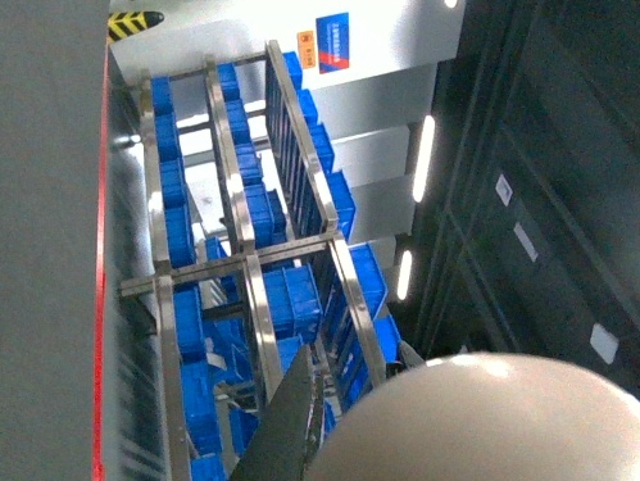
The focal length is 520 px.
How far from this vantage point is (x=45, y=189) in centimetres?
58.6

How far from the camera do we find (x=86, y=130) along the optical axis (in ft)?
2.579

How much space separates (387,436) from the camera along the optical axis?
75mm

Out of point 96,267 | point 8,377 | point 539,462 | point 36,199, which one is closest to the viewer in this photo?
point 539,462

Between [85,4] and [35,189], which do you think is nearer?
[35,189]

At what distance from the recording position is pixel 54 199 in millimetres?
605

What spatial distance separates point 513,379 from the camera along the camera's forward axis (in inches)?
3.04

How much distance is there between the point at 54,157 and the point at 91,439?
0.345 m

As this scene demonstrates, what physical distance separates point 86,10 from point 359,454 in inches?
42.42

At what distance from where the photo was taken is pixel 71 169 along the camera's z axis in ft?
2.242

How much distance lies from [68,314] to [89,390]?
90mm

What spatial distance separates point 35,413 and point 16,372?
0.044 meters

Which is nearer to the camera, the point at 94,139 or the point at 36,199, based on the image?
the point at 36,199

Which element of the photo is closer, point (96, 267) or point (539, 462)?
point (539, 462)

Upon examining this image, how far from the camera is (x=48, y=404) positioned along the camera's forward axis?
473 mm

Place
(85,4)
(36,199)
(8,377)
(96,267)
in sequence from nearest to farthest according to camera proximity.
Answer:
(8,377) → (36,199) → (96,267) → (85,4)

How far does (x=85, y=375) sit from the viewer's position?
22.53 inches

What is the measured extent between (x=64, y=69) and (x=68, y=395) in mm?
491

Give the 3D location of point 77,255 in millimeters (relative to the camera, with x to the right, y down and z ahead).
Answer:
(-306, 19, 639)

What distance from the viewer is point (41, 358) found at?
482mm

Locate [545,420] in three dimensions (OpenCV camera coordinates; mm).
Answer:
(31, 25, 71)

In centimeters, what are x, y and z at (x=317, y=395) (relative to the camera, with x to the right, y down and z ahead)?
(0.0, 3.0, 9.9)

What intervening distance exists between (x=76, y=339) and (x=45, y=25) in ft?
1.473
